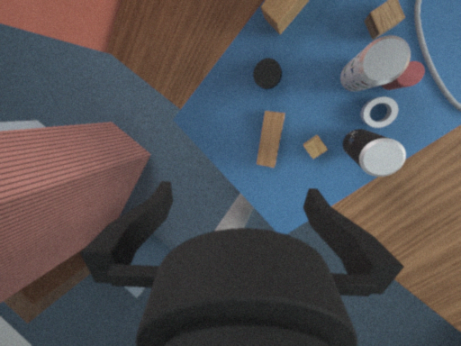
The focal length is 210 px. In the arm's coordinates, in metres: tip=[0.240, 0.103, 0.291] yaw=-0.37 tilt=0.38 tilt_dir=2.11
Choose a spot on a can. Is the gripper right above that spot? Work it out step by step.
Can: at (374, 152)
Going straight down, the gripper lands at: (276, 140)
Offset right in the picture ≈ 0.139 m
Offset up in the picture ≈ 0.016 m (measured in the arm's xy plane; from this camera angle, the point appears below the landing spot)
Picture right, in the arm's axes = (cos(yaw), sin(yaw)) = (cos(-0.37), sin(-0.37)) = (0.932, -0.362)
Picture up, in the arm's axes = (-sin(yaw), cos(yaw)) = (0.362, 0.932)
Move = offset right × picture right + offset up × picture up = 0.139 × (0.932, -0.362) + 0.016 × (0.362, 0.932) = (0.135, -0.035) m
New position = tip + move = (0.240, 0.103) + (0.135, -0.035) = (0.375, 0.068) m
Length of the move = √(0.135² + (-0.035)²) = 0.139 m
Lined up (within 0.02 m)? 0.139 ≥ 0.02, so no
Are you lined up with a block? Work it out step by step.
Block: at (270, 138)
Going straight down, the gripper lands at: (276, 140)
Offset right in the picture ≈ -0.013 m
Offset up in the picture ≈ 0.005 m
Picture right, in the arm's axes = (cos(yaw), sin(yaw)) = (cos(-0.37), sin(-0.37)) = (0.932, -0.362)
Picture up, in the arm's axes = (-sin(yaw), cos(yaw)) = (0.362, 0.932)
Move = offset right × picture right + offset up × picture up = -0.013 × (0.932, -0.362) + 0.005 × (0.362, 0.932) = (-0.010, 0.009) m
New position = tip + move = (0.240, 0.103) + (-0.010, 0.009) = (0.230, 0.112) m
Length of the move = √((-0.010)² + 0.009²) = 0.013 m
Lined up (within 0.02 m)? 0.013 < 0.02, so yes
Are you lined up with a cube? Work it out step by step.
Cube: at (384, 18)
Going straight down, the gripper lands at: (276, 140)
Offset right in the picture ≈ 0.136 m
Offset up in the picture ≈ 0.201 m
Picture right, in the arm's axes = (cos(yaw), sin(yaw)) = (cos(-0.37), sin(-0.37)) = (0.932, -0.362)
Picture up, in the arm's axes = (-sin(yaw), cos(yaw)) = (0.362, 0.932)
Move = offset right × picture right + offset up × picture up = 0.136 × (0.932, -0.362) + 0.201 × (0.362, 0.932) = (0.200, 0.138) m
New position = tip + move = (0.240, 0.103) + (0.200, 0.138) = (0.440, 0.241) m
Length of the move = √(0.200² + 0.138²) = 0.243 m
Lined up (within 0.02 m)? 0.243 ≥ 0.02, so no
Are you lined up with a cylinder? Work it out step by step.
Cylinder: at (407, 77)
Going straight down, the gripper lands at: (276, 140)
Offset right in the picture ≈ 0.176 m
Offset up in the picture ≈ 0.116 m
Picture right, in the arm's axes = (cos(yaw), sin(yaw)) = (cos(-0.37), sin(-0.37)) = (0.932, -0.362)
Picture up, in the arm's axes = (-sin(yaw), cos(yaw)) = (0.362, 0.932)
Move = offset right × picture right + offset up × picture up = 0.176 × (0.932, -0.362) + 0.116 × (0.362, 0.932) = (0.206, 0.044) m
New position = tip + move = (0.240, 0.103) + (0.206, 0.044) = (0.446, 0.147) m
Length of the move = √(0.206² + 0.044²) = 0.211 m
Lined up (within 0.02 m)? 0.211 ≥ 0.02, so no
